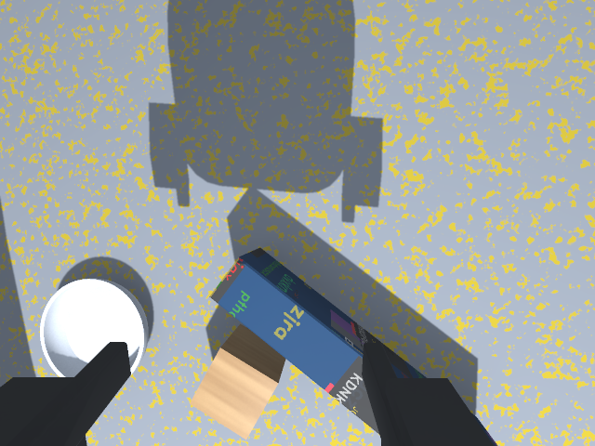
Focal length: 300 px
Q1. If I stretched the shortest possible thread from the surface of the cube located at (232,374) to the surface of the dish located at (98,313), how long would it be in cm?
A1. 4.0 cm

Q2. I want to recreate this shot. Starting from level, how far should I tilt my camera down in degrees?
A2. 84 degrees

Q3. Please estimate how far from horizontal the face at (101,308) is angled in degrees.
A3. 0 degrees

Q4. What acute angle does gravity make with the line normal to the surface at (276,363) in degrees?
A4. 90 degrees

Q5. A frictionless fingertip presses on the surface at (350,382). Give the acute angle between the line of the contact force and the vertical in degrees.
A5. 0 degrees

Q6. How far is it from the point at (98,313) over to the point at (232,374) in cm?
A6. 10.0 cm

